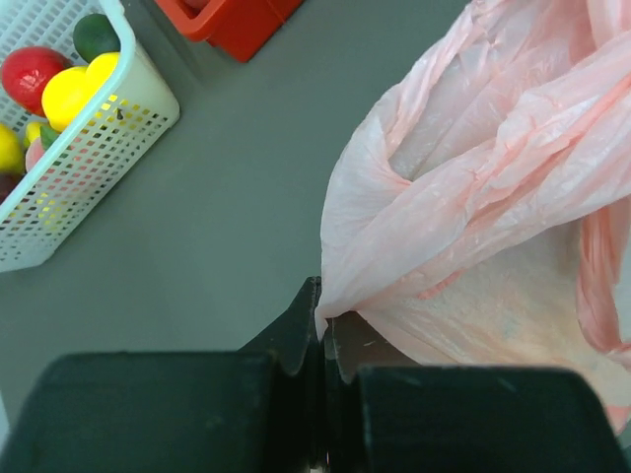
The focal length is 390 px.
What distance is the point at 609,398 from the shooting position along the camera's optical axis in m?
0.220

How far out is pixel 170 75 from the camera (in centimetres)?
44.2

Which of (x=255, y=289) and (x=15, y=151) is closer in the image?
(x=255, y=289)

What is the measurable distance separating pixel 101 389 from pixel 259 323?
1.026ft

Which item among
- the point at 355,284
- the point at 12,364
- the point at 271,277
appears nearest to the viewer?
the point at 355,284

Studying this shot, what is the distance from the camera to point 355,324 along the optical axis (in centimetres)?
9.7

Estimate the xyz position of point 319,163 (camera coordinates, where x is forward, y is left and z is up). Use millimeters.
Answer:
(340, 1, 65)

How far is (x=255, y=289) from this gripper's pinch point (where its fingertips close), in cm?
20.6

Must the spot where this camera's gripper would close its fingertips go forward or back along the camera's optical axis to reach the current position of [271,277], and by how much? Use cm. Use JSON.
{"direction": "forward", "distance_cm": 19.1}

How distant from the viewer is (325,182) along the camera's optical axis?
33.4 centimetres

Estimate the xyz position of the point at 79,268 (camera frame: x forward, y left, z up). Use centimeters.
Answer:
(44.9, 28.4, -3.7)

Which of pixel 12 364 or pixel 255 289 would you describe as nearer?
pixel 255 289

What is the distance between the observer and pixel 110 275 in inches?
16.73

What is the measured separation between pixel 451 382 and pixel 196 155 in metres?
0.408

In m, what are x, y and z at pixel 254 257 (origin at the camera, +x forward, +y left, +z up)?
(0.351, 0.060, -0.019)

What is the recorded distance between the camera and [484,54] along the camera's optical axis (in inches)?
6.78

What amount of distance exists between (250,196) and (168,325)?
15.3 cm

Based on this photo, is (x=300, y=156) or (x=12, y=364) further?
(x=12, y=364)

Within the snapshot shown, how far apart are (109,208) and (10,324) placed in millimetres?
214

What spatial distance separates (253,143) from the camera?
0.374m

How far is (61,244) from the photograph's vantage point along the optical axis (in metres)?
0.470

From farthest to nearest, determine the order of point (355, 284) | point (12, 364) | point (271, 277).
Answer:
1. point (12, 364)
2. point (271, 277)
3. point (355, 284)

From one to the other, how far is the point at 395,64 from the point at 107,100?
24.9 centimetres

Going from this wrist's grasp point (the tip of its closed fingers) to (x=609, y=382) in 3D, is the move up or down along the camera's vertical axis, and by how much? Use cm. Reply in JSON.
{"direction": "down", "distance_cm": 6.5}

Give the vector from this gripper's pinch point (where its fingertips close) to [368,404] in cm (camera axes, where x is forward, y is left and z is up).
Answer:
(-11.7, -0.3, 0.5)

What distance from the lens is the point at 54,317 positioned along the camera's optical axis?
45.3 cm

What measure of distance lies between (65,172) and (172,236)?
11.5 centimetres
